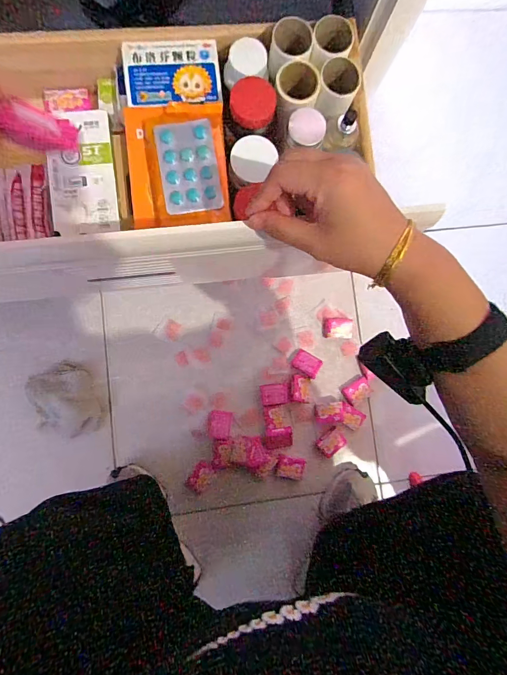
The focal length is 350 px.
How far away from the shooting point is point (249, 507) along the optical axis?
2.203ft

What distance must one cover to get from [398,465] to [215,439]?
0.39m

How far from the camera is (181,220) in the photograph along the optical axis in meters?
0.35

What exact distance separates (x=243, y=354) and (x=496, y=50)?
3.532ft

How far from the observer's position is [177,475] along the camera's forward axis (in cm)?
68.1

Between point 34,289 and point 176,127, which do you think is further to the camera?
point 34,289

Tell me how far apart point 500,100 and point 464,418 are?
3.402 feet

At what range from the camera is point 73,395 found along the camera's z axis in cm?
67.7

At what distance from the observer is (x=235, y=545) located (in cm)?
66.6

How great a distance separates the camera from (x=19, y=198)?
0.38 m

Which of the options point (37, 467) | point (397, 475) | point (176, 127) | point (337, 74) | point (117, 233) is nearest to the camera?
point (117, 233)

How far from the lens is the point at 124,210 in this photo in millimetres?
376

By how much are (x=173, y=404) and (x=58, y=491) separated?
0.25 m

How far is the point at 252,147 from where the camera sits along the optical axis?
359 millimetres

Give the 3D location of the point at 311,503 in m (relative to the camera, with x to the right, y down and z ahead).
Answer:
(0.110, 0.314, 0.674)

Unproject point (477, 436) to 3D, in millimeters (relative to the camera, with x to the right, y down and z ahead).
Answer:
(245, 108, 389)

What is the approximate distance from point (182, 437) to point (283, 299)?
339 mm

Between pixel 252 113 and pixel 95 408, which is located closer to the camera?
pixel 252 113

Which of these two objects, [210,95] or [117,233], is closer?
[117,233]

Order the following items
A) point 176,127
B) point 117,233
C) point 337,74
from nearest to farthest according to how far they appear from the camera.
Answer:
1. point 117,233
2. point 176,127
3. point 337,74

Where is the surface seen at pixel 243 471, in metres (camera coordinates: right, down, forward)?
(-0.020, 0.254, 0.674)

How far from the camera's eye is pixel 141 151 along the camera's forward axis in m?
0.36

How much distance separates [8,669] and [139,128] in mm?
502
